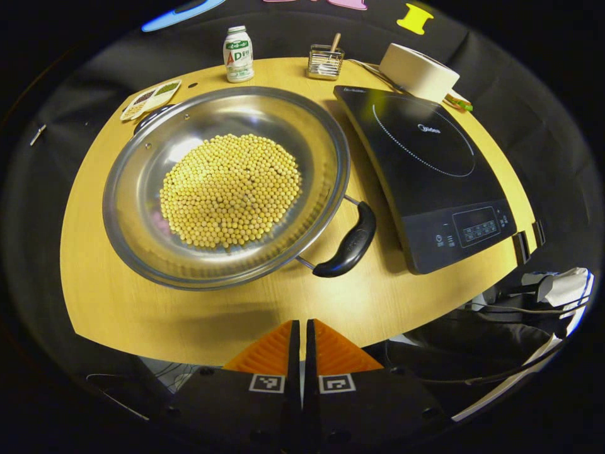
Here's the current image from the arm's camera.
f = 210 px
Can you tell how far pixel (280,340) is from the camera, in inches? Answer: 4.1 inches
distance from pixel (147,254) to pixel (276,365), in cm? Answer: 18.5 centimetres
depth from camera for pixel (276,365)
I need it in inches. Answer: 3.0 inches
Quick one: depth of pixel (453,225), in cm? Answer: 20.1 centimetres
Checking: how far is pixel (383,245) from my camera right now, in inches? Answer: 9.6 inches
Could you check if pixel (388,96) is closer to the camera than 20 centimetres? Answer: No
